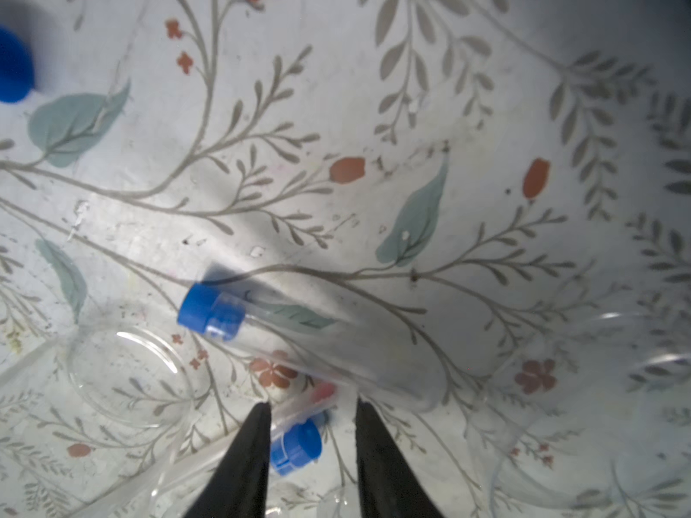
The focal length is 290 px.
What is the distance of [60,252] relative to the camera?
0.265 feet

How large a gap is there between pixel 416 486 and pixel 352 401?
4.5cm

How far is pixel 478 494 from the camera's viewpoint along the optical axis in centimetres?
12.8

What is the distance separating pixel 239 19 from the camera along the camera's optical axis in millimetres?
65

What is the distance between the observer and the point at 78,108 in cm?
6.8

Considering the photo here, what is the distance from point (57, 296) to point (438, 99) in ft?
0.421

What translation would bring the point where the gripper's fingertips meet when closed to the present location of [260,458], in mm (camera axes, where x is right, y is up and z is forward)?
(-11, -1, -18)

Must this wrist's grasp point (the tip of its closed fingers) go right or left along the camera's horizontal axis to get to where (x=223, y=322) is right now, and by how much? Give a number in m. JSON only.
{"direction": "left", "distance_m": 0.024}

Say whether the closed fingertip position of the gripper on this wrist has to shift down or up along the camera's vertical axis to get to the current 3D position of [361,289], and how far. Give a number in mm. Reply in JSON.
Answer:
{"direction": "up", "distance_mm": 40}

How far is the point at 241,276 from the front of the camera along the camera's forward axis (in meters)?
0.088

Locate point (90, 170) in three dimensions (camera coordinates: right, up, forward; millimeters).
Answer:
(-72, 23, 73)

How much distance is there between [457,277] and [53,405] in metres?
0.154

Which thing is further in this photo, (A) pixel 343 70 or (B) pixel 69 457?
(B) pixel 69 457

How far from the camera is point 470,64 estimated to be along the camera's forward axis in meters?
0.073

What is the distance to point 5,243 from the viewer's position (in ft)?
0.258

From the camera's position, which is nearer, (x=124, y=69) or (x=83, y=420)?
(x=124, y=69)

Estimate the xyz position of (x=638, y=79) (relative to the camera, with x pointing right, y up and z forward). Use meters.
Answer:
(0.069, 0.040, 0.077)

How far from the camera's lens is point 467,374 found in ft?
0.348

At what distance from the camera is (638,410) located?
0.378ft

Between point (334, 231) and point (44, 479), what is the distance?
0.542 ft

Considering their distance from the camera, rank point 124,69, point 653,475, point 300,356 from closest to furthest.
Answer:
point 124,69, point 300,356, point 653,475

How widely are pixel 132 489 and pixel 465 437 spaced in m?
0.141

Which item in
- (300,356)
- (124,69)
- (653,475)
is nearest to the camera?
(124,69)

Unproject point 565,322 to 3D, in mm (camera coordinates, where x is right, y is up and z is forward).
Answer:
(69, -19, 101)

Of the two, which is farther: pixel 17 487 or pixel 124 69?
pixel 17 487

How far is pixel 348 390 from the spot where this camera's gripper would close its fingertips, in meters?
0.017
